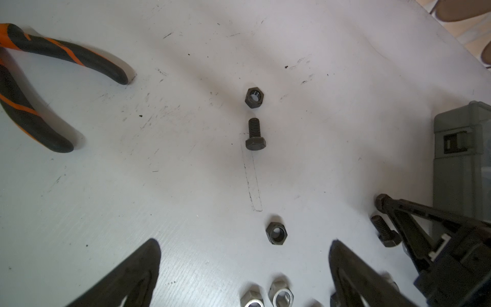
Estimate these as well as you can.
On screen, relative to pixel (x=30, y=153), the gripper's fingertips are lower.
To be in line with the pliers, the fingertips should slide 159 millimetres to the left.
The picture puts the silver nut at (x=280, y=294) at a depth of 188 millimetres.
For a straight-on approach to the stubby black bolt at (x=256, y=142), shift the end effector 15 millimetres to the right and 12 millimetres up.
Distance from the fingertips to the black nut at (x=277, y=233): 119 millimetres.
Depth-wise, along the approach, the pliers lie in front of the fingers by 129 millimetres.
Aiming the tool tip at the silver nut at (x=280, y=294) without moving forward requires 40 millimetres to the right and 127 millimetres down.
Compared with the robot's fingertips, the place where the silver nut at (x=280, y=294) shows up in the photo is lower.
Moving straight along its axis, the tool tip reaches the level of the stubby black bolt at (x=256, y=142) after 114 millimetres.
